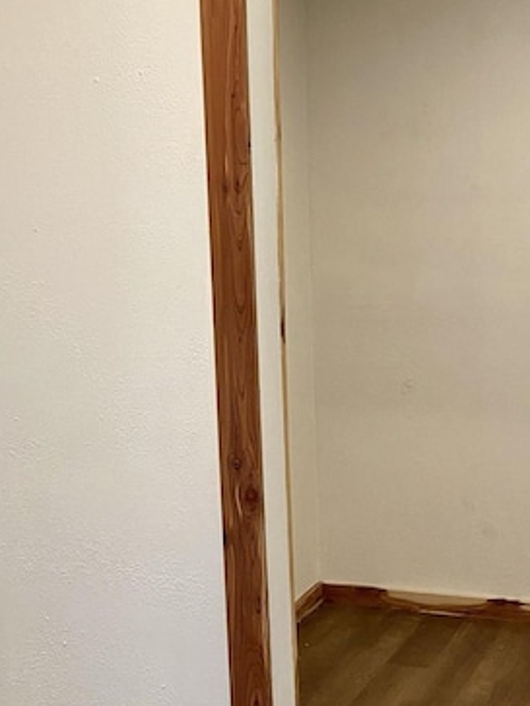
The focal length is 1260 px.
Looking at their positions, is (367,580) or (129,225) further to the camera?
(367,580)

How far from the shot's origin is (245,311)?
2.21 meters

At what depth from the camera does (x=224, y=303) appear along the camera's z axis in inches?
87.1

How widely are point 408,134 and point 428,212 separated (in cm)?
29

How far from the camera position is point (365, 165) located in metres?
4.78

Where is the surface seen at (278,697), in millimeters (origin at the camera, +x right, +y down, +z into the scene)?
(25, 643, 2316)

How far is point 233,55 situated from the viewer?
2156 mm

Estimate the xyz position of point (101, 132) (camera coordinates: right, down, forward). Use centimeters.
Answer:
(-30, -40, 229)

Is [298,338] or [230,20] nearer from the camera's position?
[230,20]

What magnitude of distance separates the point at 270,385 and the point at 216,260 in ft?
0.84

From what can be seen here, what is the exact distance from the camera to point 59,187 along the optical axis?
2.34m

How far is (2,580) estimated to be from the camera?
251 cm

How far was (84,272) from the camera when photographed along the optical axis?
7.68 ft

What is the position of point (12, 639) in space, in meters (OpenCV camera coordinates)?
(-0.51, 0.58, 2.51)

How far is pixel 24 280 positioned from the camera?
2.40 meters

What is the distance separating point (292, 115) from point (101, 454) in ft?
8.78

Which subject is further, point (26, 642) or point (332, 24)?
point (332, 24)

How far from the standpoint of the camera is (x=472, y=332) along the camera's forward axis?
4.67 m

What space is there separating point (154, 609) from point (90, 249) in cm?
69

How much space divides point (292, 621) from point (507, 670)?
1997 mm

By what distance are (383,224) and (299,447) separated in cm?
90
